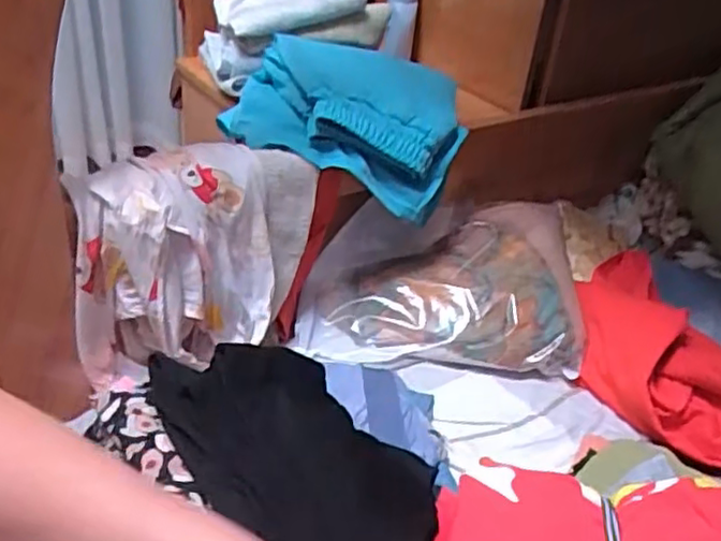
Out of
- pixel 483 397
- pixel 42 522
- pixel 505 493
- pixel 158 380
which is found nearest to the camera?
pixel 42 522

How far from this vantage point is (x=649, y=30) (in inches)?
42.88

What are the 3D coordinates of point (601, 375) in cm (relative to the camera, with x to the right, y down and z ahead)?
(29.5, 12.8, 86.2)

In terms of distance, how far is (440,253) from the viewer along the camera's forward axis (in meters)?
0.913

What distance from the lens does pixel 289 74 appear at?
0.810 meters

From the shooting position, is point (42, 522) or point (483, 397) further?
point (483, 397)

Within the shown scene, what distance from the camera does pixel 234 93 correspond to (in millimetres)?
961

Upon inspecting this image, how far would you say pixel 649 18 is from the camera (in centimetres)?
105.2

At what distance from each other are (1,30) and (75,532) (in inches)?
16.93

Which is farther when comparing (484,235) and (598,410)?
(484,235)

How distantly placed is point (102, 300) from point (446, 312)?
1.290ft

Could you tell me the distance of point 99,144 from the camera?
8.328ft

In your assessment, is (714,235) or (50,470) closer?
(50,470)

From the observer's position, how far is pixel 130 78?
245.4cm

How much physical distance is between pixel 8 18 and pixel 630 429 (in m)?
0.731

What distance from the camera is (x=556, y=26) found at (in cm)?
99.8

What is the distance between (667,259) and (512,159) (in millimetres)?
325

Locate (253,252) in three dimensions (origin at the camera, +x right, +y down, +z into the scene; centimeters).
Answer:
(-11.6, -1.9, 76.4)

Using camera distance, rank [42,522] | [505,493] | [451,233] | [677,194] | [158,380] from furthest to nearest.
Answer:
[677,194]
[451,233]
[158,380]
[505,493]
[42,522]

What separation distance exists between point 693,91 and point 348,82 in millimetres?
596

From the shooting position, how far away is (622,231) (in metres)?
1.118

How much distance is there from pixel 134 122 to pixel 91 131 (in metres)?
0.152

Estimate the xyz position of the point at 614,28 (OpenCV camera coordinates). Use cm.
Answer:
(36.1, -34.4, 100.2)
